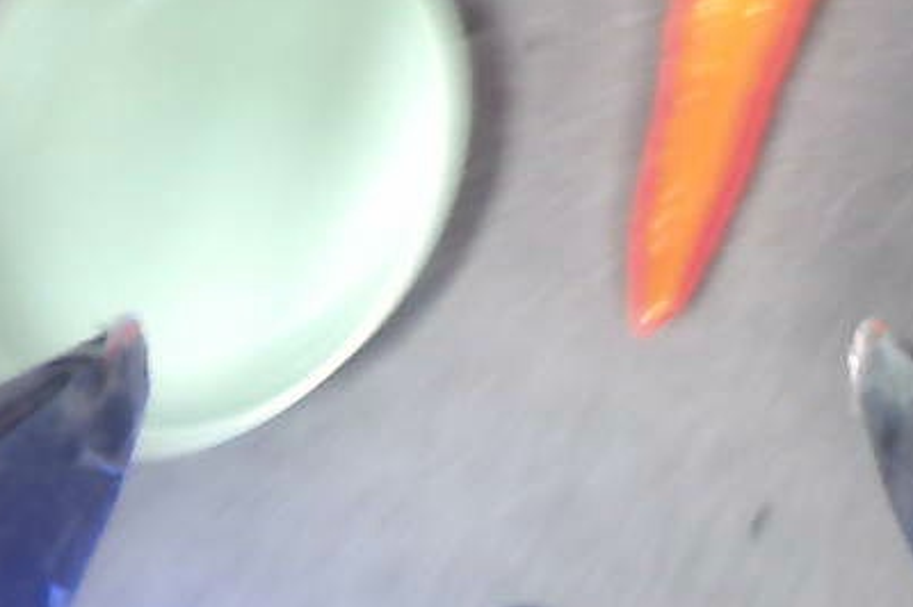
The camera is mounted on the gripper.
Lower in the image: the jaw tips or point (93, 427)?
point (93, 427)
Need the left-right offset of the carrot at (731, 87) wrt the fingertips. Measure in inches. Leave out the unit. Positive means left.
-2.6
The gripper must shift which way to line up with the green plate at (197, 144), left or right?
left
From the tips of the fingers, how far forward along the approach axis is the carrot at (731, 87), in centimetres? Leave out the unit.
17.0
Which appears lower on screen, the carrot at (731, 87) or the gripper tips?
the gripper tips
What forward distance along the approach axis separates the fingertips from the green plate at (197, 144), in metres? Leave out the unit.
0.233
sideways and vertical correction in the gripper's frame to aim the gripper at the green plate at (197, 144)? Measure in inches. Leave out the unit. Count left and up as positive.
4.4, -2.3
